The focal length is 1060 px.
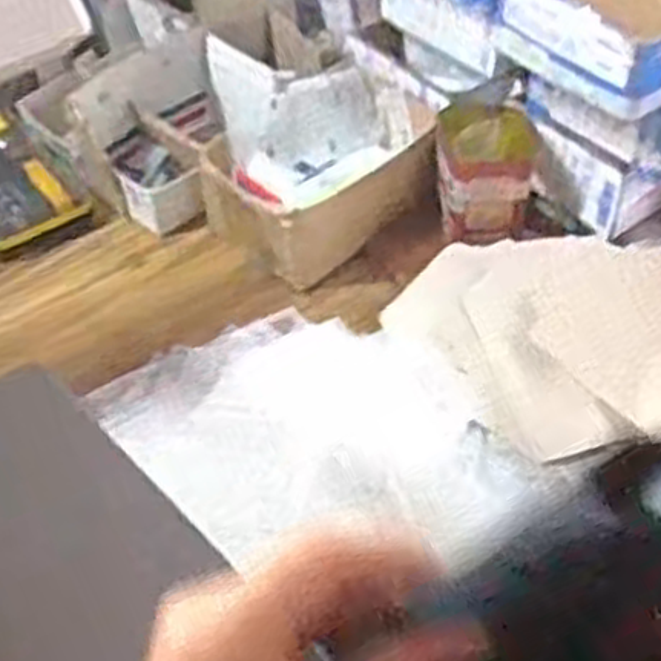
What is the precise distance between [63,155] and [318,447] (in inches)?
16.53

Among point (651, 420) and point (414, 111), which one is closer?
point (651, 420)

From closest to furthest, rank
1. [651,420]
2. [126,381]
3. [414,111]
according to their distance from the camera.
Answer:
[651,420] → [126,381] → [414,111]

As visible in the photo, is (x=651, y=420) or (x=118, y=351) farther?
(x=118, y=351)

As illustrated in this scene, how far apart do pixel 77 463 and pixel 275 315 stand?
314 millimetres

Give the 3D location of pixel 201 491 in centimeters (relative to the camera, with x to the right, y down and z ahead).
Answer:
(-10.2, 13.0, 85.7)

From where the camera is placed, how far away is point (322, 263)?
3.378 feet

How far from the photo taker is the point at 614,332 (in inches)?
35.92

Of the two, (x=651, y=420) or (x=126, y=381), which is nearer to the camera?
(x=651, y=420)

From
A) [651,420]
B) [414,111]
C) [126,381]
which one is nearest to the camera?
[651,420]

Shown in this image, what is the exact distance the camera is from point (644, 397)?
85.9 centimetres

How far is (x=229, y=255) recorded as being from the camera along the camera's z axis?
1.081 m

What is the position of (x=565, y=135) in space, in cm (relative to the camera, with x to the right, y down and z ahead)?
(22.3, -18.1, 101.9)

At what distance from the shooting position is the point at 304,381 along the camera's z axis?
0.947 metres

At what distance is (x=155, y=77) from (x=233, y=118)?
11.1 cm

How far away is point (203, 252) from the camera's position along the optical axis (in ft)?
3.569

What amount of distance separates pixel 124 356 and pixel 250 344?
117 mm

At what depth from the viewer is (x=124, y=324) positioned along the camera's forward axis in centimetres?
103.4

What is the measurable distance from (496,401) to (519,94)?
12.64 inches

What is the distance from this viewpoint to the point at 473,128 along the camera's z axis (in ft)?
3.313

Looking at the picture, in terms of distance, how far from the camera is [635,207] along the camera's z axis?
1.015 m

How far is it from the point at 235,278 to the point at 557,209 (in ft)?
1.081

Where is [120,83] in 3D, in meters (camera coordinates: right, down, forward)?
(-0.202, -0.237, 1.126)
